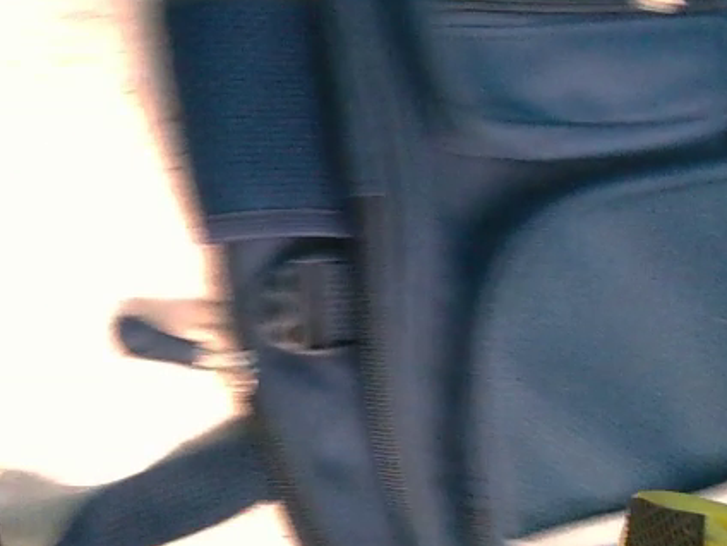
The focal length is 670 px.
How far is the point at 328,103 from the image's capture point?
19.7cm

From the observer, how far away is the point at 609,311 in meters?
0.204

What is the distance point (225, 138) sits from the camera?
0.192 m

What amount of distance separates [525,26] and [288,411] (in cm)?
13.2

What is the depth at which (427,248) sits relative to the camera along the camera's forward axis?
0.194 meters

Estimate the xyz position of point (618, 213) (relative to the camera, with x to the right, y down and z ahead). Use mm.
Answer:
(75, -17, 206)

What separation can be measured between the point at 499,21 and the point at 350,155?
0.189ft

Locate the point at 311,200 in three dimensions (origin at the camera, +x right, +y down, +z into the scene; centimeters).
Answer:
(-1.6, -2.1, 19.6)

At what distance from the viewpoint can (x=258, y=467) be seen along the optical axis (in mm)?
212

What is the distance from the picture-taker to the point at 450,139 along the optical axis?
0.194 meters

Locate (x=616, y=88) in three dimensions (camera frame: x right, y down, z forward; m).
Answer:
(0.076, -0.056, 0.211)

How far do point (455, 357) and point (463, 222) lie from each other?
3.9 cm

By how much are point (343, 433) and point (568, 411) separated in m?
0.066

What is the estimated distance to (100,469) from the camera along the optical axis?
0.198 m

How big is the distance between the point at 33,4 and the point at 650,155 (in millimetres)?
195

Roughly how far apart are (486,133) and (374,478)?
0.107 meters

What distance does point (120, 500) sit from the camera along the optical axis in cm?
19.8

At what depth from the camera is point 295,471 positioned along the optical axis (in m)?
0.195
